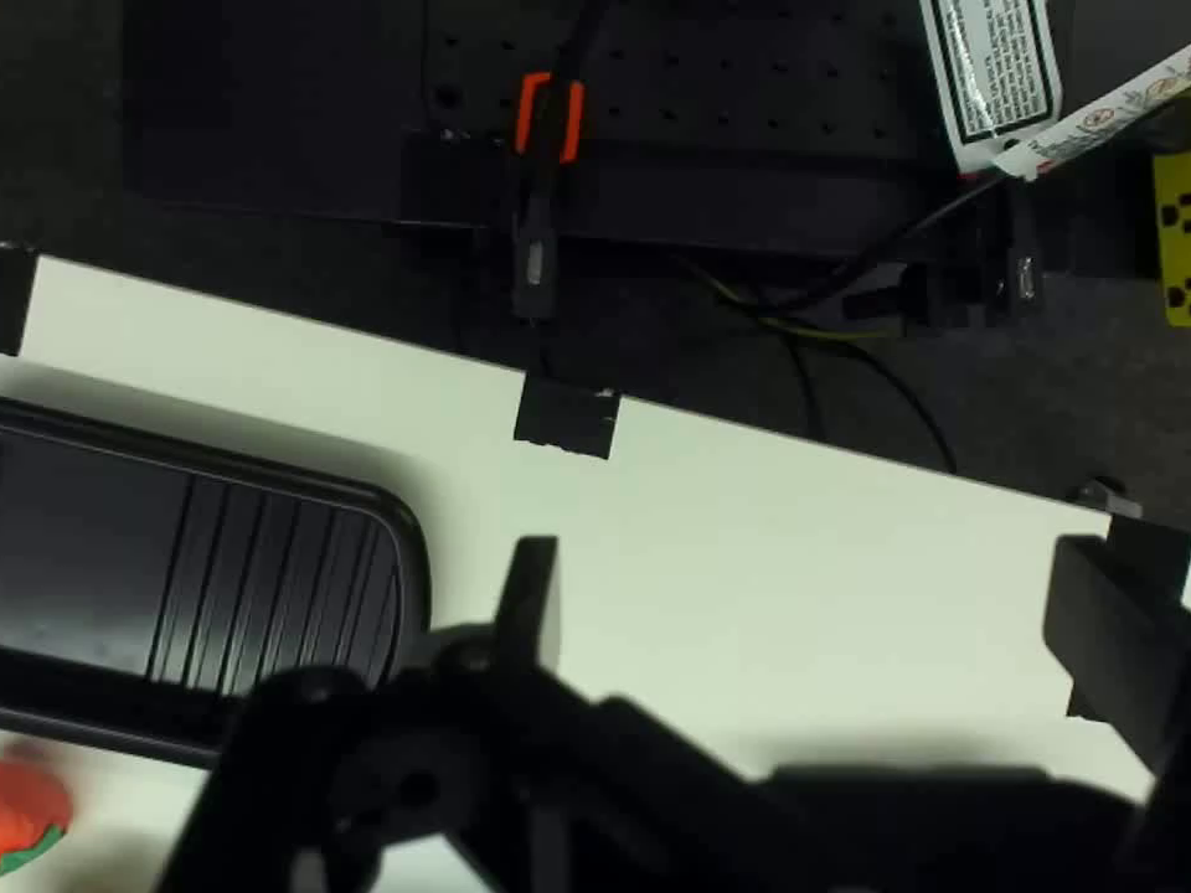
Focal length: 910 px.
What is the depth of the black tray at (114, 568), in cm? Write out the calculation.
Real size ≈ 15.7 cm
Edge pixels: (108, 747), (180, 442)
Size in the image = √((180 − 108)² + (747 − 442)²) = 313 px
Depth = focal length × real size / size in the image = 910 × 15.7 / 313 = 45.6 cm
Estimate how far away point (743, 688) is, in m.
0.49
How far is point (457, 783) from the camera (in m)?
0.12
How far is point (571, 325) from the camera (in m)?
1.26
